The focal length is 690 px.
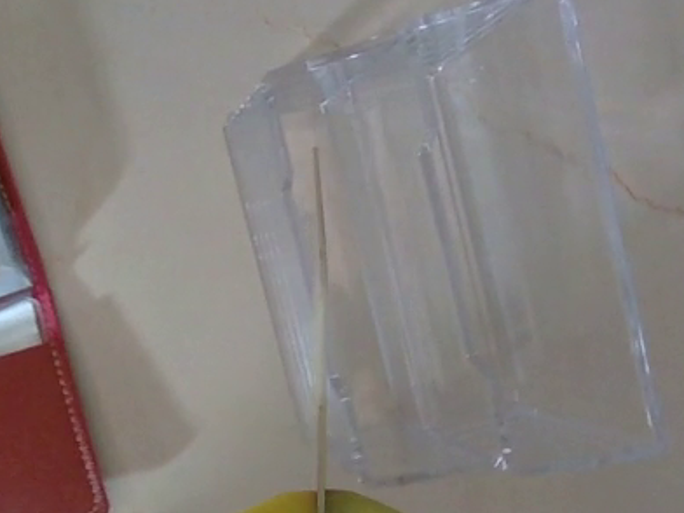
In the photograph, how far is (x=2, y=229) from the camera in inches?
7.68

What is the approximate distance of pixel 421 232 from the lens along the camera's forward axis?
0.202 meters

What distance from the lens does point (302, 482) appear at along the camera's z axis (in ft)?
0.686

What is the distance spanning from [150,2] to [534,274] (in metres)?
0.138

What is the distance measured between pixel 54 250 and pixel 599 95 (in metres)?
0.168

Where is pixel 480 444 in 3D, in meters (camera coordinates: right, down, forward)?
(0.042, 0.057, 0.206)

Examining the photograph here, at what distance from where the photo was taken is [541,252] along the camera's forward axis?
204 millimetres

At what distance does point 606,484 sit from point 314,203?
12.3 cm

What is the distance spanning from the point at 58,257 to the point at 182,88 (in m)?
0.064

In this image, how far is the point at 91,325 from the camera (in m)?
0.207

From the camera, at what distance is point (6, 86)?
0.204 metres

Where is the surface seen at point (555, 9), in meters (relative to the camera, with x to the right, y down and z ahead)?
(0.061, -0.071, 0.201)

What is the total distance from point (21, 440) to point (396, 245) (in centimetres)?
12.7

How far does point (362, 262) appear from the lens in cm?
20.2

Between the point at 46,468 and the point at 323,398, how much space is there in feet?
0.284

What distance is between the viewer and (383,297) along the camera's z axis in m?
0.202

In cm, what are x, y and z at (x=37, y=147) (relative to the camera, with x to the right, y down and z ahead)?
(-9.2, -3.3, 20.5)

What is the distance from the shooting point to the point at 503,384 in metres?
0.205
